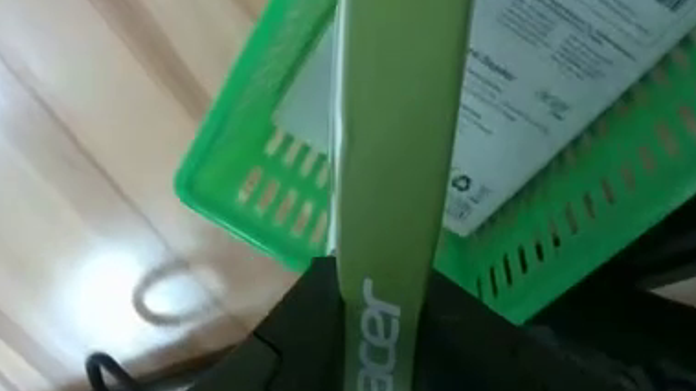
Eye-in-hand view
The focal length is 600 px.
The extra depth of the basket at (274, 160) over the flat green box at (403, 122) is 14.4 cm.
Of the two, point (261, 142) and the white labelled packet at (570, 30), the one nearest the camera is the white labelled packet at (570, 30).
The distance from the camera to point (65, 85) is 24.8 cm.
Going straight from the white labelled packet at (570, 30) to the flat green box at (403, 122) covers 13.5 cm.
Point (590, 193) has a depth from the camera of 18.6 cm.
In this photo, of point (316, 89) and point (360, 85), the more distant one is point (316, 89).
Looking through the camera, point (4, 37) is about 23.9 cm away.
